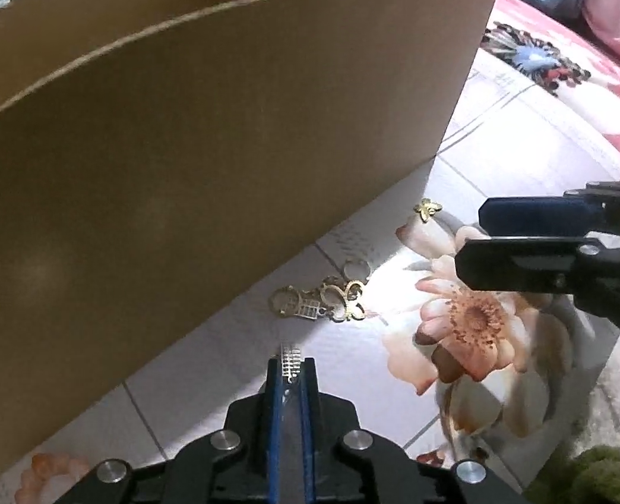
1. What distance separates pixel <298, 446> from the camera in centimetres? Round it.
approximately 11 centimeters
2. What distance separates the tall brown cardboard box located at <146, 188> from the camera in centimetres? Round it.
approximately 7 centimeters
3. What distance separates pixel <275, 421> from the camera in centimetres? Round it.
approximately 8 centimeters
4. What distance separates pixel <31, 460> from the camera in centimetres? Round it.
approximately 9 centimeters
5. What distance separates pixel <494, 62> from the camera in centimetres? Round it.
approximately 25 centimeters
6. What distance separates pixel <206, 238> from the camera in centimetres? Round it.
approximately 10 centimeters
